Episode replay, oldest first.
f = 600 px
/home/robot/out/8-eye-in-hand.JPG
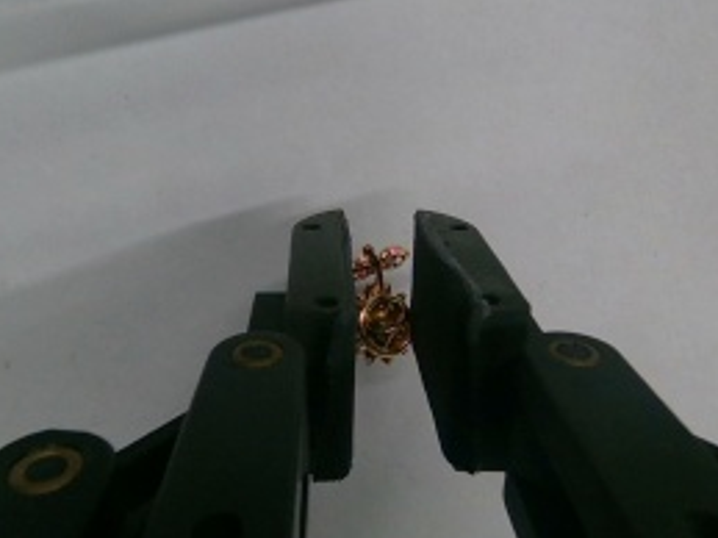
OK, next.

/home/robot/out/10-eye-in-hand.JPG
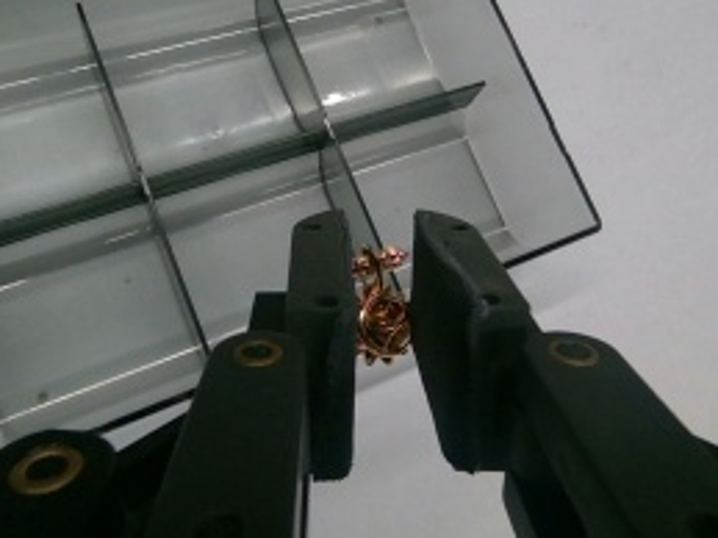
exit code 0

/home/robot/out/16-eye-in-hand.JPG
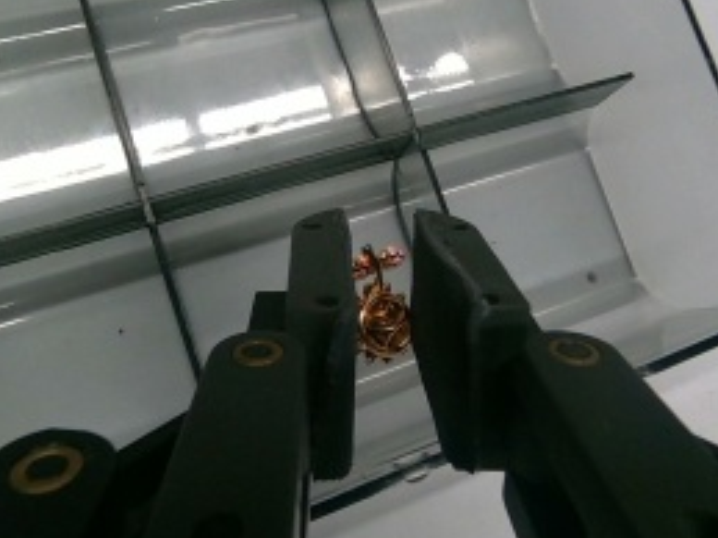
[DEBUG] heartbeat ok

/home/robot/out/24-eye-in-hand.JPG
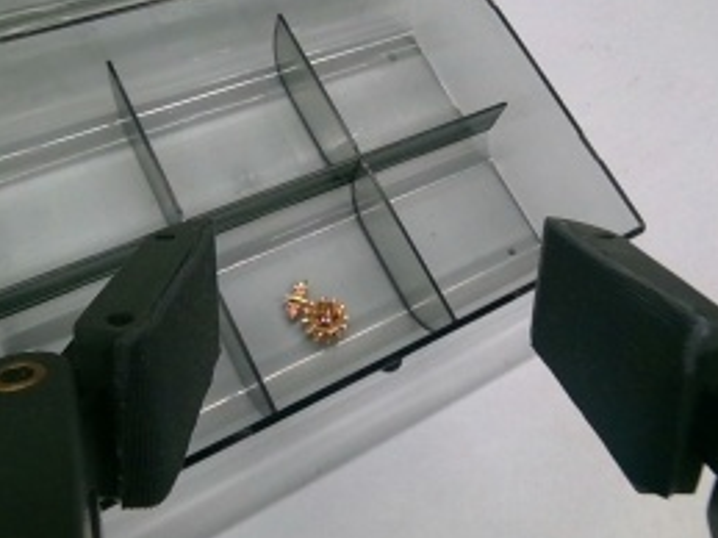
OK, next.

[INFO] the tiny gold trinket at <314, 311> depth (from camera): 19.1cm
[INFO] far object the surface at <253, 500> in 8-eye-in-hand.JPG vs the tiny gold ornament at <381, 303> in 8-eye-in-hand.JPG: the tiny gold ornament at <381, 303> in 8-eye-in-hand.JPG
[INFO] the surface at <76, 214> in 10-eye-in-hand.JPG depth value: 17.2cm
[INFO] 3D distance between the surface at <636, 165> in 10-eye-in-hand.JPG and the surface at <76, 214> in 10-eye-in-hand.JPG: 21.0cm
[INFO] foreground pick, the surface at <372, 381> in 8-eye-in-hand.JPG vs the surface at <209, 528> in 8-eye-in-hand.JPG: the surface at <209, 528> in 8-eye-in-hand.JPG
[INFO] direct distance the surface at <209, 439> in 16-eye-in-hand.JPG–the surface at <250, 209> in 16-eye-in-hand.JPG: 8.8cm
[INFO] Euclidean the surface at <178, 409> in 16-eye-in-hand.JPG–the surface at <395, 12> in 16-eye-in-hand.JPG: 11.6cm
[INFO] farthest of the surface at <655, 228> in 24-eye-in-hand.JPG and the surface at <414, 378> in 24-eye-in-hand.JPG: the surface at <655, 228> in 24-eye-in-hand.JPG
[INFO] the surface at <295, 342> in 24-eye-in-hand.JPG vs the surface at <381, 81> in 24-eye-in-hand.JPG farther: the surface at <381, 81> in 24-eye-in-hand.JPG
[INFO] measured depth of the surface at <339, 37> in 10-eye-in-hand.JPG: 22.1cm
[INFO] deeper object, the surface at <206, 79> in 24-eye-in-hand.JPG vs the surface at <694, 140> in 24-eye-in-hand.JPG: the surface at <694, 140> in 24-eye-in-hand.JPG
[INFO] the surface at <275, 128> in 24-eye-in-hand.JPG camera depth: 21.3cm
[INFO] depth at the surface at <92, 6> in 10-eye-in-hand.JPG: 18.2cm
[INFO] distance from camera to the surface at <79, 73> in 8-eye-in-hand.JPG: 10.9cm
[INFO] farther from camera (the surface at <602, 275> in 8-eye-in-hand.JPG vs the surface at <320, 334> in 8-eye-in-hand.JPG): the surface at <602, 275> in 8-eye-in-hand.JPG
